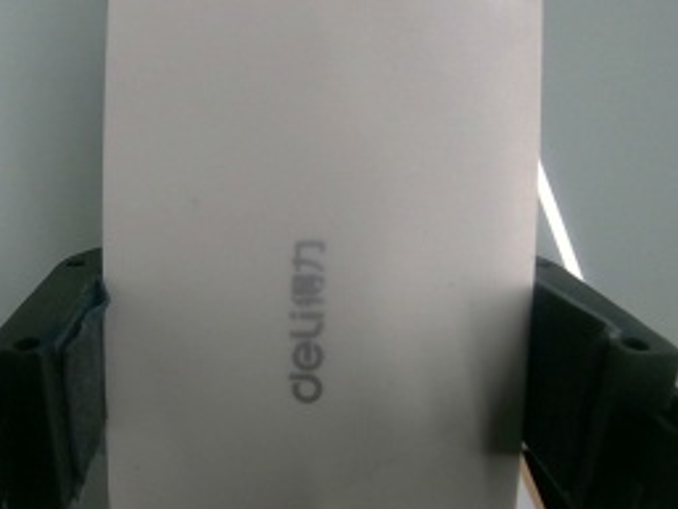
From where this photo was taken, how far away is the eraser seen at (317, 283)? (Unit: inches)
3.4 in, roughly.
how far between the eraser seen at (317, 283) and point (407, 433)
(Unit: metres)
My estimate is 0.027 m.
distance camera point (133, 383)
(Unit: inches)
It's about 3.3 in away.
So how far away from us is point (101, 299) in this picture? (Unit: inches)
3.2 in from the camera.
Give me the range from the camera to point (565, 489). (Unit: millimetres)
It's 85 mm away.
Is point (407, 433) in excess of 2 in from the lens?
yes
